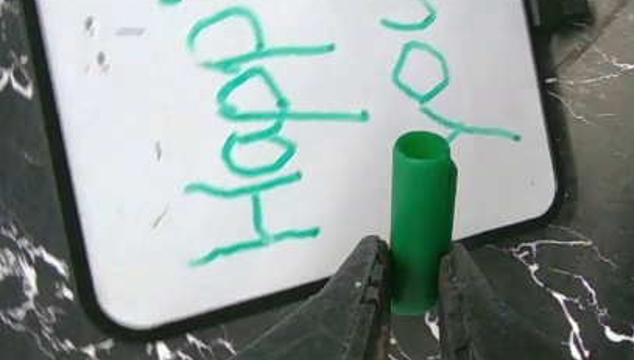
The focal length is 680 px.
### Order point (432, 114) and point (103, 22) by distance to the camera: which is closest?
Point (103, 22)

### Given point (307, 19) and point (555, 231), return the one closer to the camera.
Point (307, 19)

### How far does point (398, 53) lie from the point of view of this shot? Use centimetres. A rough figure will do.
Approximately 27 cm

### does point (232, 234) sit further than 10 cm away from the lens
Yes

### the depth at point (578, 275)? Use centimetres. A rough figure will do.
Approximately 32 cm

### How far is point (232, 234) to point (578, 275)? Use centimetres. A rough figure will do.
Approximately 18 cm

